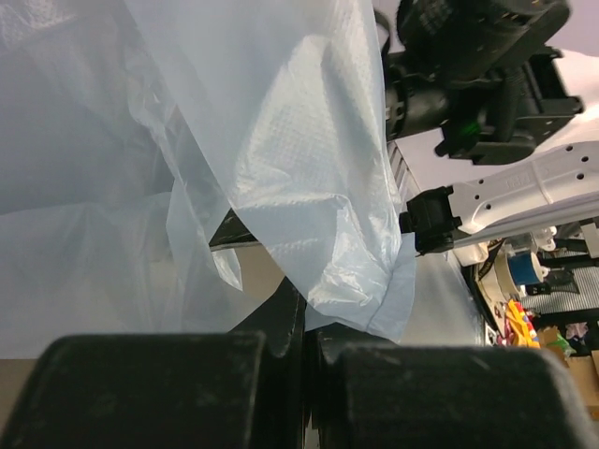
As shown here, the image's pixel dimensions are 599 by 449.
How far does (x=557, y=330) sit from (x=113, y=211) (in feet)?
16.461

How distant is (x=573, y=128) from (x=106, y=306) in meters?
0.358

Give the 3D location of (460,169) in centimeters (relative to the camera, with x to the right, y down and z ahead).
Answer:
(35.5, -12.5, 82.5)

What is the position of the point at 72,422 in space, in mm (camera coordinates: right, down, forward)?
(-19, 16, 30)

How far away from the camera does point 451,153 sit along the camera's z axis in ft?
0.886

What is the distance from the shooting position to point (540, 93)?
25.2cm

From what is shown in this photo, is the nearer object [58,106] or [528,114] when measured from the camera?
[528,114]

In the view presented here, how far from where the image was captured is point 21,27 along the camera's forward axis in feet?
0.858

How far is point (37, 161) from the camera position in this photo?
249 mm

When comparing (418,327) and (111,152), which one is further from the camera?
(418,327)

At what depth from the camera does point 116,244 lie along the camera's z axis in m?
0.266

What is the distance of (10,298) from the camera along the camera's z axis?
0.214 meters

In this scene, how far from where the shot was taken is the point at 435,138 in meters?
0.806

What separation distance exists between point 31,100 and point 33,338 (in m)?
0.164

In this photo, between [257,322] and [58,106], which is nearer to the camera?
[257,322]

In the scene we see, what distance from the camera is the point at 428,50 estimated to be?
0.206 m

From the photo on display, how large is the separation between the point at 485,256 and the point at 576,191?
1.916ft

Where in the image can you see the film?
(281, 140)
